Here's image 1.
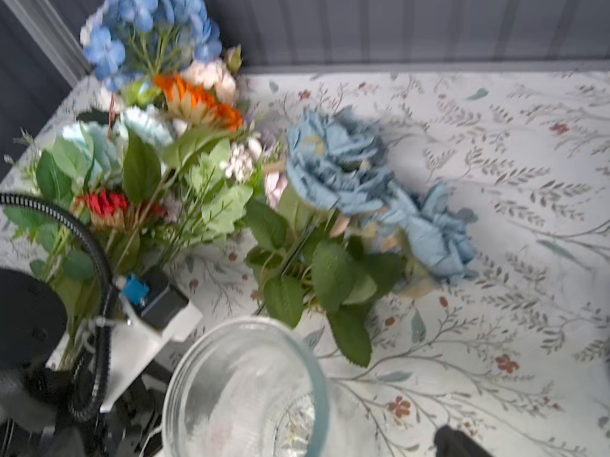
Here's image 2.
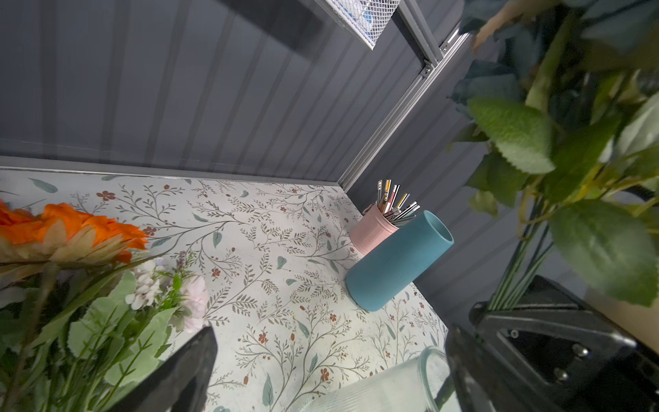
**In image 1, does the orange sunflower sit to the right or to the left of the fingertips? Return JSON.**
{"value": "left"}

